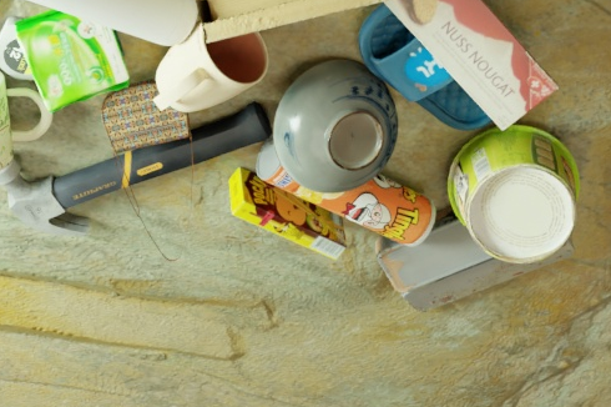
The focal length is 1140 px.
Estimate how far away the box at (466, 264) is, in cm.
139.8
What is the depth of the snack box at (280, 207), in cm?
133.0
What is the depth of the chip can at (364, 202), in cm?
130.9
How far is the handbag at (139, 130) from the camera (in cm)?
123.7
